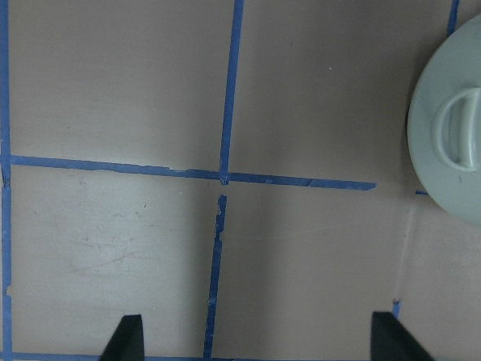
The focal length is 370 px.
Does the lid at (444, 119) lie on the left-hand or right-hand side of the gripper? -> In the photo, the lid at (444, 119) is found to the right of the gripper.
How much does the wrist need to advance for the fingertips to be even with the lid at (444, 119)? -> The along-axis distance from the fingertips to the lid at (444, 119) works out to 188 mm.
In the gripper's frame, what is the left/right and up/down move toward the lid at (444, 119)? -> In the gripper's frame, pointing the fingers straight at the lid at (444, 119) calls for a shift of 182 mm right and 98 mm up.
